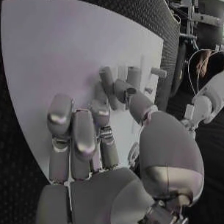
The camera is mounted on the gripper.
For the board at (57, 45) versus the spot at pixel (188, 37), closer to the camera is the board at (57, 45).
In the real scene, the board at (57, 45) and the spot at pixel (188, 37) are separated by 129 cm, point to point.
From the lens, the spot at pixel (57, 48) is about 8 cm away.
Seen from the camera, the spot at pixel (139, 38) lies at a depth of 18 cm.
